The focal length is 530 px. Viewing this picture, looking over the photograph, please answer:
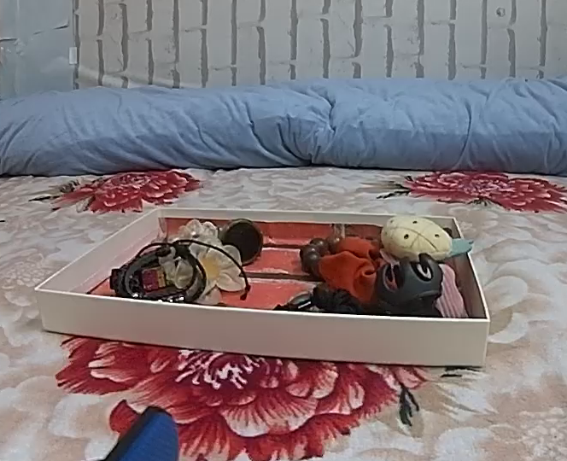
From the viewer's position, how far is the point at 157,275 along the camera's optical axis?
1.455 feet

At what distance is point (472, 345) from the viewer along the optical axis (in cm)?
31.0

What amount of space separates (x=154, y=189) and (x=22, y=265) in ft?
1.113

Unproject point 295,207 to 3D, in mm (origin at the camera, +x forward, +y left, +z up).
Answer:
(694, -16, 31)

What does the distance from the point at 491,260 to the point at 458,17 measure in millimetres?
963

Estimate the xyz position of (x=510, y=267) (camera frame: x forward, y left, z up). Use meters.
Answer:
(0.445, -0.204, -0.033)

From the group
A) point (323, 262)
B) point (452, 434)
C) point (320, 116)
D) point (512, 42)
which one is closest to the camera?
point (452, 434)

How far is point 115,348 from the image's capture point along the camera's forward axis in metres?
0.362

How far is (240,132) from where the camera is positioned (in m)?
0.949

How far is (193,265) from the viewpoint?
42.2 cm

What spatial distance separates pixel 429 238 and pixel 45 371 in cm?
30.0

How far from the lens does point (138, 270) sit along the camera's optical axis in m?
0.437

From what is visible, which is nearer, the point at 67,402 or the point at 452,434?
the point at 452,434

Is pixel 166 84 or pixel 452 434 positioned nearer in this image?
pixel 452 434

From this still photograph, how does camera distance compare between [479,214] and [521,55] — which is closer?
[479,214]

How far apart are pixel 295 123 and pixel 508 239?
517mm

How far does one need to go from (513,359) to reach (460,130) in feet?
2.077

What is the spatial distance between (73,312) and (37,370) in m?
0.053

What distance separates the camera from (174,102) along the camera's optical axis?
3.322 feet

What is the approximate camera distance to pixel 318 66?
4.310 feet

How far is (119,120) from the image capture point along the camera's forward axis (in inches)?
39.57

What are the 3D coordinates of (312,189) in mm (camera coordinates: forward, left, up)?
(793, -43, 62)

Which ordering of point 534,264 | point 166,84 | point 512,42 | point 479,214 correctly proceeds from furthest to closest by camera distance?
point 166,84 → point 512,42 → point 479,214 → point 534,264
